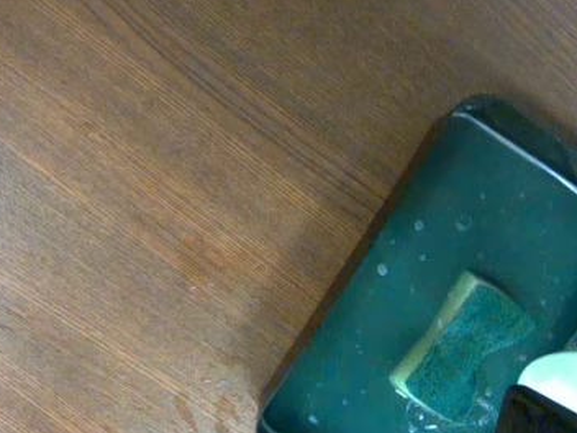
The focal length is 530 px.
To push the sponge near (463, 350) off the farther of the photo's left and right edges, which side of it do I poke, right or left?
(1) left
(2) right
(2) right
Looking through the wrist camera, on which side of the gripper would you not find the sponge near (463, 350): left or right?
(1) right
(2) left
(2) left
